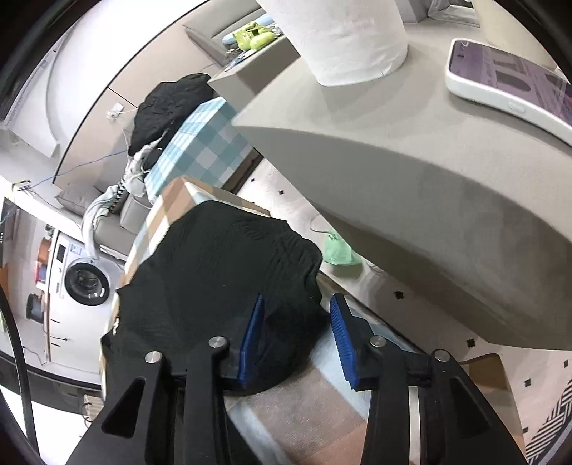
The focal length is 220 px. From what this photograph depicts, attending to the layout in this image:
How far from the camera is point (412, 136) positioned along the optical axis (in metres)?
0.102

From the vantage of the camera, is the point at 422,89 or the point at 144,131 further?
the point at 144,131

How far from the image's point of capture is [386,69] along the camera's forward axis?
12.1cm

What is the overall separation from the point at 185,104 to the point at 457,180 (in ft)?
6.548

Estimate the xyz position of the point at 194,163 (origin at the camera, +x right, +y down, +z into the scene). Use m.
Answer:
(-0.511, -0.431, 0.979)

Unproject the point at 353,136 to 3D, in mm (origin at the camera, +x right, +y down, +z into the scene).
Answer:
(38, -72, 126)

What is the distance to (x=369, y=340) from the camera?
0.250 ft

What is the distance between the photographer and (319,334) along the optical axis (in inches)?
5.95

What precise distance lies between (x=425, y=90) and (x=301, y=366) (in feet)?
0.719

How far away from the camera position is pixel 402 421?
4.0cm

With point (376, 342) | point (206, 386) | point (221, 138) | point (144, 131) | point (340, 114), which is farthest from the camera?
point (144, 131)

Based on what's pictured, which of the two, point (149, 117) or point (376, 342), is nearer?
point (376, 342)

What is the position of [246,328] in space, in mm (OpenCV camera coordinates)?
(-20, 33, 85)

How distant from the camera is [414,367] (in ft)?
0.207

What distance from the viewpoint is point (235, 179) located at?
113.5cm

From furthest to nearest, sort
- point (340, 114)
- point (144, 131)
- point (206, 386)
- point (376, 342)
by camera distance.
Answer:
point (144, 131)
point (340, 114)
point (376, 342)
point (206, 386)

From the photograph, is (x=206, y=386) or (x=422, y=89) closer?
(x=206, y=386)

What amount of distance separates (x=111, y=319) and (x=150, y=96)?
85.33 inches

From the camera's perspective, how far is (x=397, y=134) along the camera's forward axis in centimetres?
10.7

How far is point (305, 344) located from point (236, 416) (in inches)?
4.04

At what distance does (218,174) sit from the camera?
1081 mm

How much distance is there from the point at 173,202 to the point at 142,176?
1.464 meters

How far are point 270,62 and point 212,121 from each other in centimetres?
60.5
